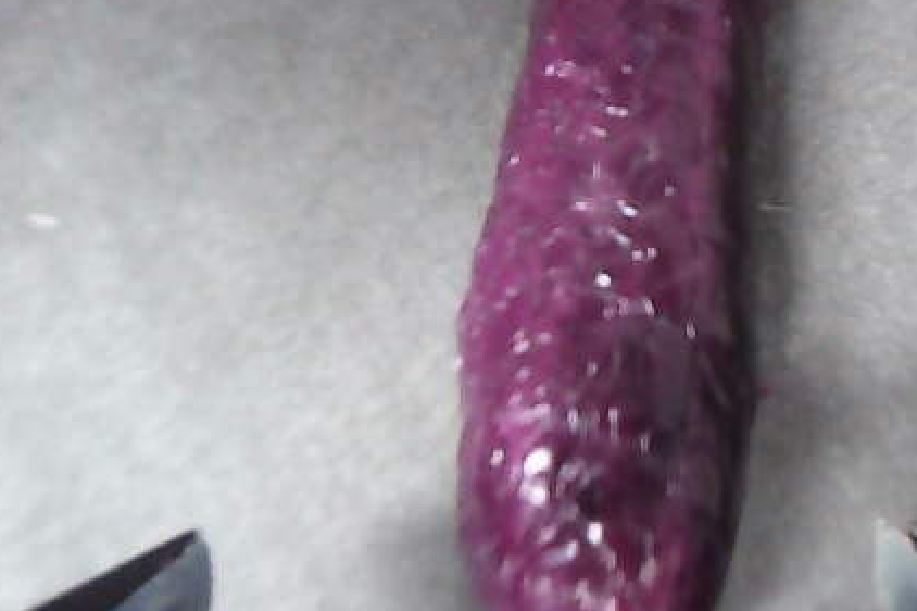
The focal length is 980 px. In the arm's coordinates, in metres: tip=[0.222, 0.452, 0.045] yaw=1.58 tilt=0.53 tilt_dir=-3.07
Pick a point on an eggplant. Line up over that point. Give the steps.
Eggplant: pixel (607, 390)
Going straight down, the gripper lands at: (557, 555)
Error right in the image ≈ 0.007 m
Error up in the image ≈ 0.022 m
Image right, in the arm's axes = (cos(yaw), sin(yaw)) = (cos(1.58), sin(1.58)) = (-0.009, 1.000)
Image up, in the arm's axes = (-sin(yaw), cos(yaw)) = (-1.000, -0.009)
Move = error right × image right + error up × image up = 0.007 × (-0.009, 1.000) + 0.022 × (-1.000, -0.009) = (-0.022, 0.007) m
Target = tip + move = (0.222, 0.452) + (-0.022, 0.007) = (0.200, 0.459) m
Length of the move = √((-0.022)² + 0.007²) = 0.023 m
Lined up before moving (within 0.02 m)? 0.023 ≥ 0.02, so no
